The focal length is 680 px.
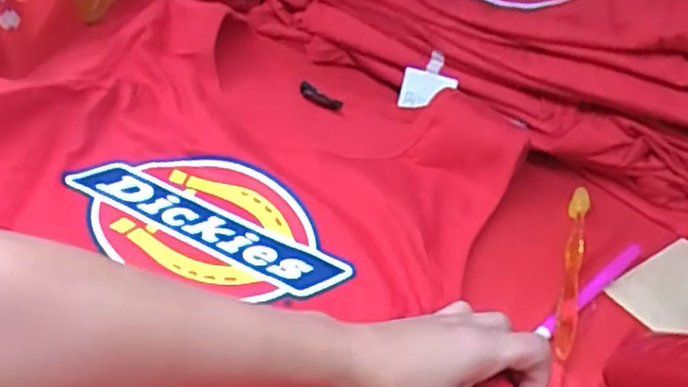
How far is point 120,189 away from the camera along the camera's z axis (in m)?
0.54

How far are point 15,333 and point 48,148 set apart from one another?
28.4 cm

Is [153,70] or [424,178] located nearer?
[424,178]

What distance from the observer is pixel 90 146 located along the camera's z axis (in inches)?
21.71

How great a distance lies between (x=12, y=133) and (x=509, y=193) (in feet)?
1.28

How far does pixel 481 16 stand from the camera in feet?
2.03

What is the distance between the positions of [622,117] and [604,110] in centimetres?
1.9

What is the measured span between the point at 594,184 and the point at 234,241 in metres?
0.31

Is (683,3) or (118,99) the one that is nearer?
(683,3)

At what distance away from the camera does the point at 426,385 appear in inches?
15.12

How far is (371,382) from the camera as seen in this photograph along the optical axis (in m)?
0.38

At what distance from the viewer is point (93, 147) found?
0.56 meters

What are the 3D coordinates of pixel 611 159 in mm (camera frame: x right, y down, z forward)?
(222, -28, 572)

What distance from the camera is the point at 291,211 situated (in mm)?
526

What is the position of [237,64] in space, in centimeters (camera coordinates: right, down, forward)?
(-10.6, -12.8, 67.7)

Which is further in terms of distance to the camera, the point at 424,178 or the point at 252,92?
the point at 252,92

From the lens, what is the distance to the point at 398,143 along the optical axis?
606mm

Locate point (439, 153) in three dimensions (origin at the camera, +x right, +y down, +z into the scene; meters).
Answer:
(0.081, -0.034, 0.578)

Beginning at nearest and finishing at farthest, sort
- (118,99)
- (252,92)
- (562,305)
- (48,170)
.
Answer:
(562,305) < (48,170) < (118,99) < (252,92)

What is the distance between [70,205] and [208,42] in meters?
0.22

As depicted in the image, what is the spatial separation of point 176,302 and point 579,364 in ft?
0.89

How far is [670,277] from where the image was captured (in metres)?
0.53

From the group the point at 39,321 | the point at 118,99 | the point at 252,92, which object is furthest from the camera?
the point at 252,92
